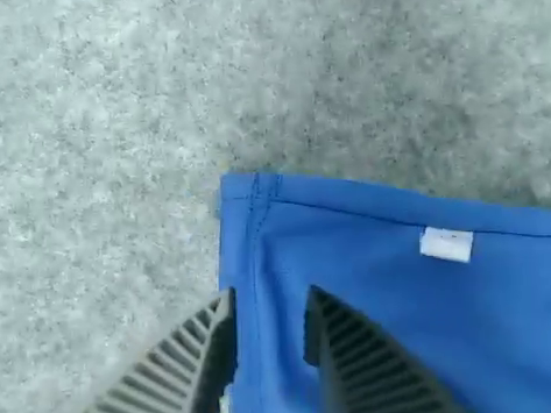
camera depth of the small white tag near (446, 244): 15.4 cm.
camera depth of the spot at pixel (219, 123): 17.7 cm.
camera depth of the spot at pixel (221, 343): 11.6 cm.
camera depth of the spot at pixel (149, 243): 17.9 cm.
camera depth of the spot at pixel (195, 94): 17.8 cm.
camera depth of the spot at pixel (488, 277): 15.1 cm.
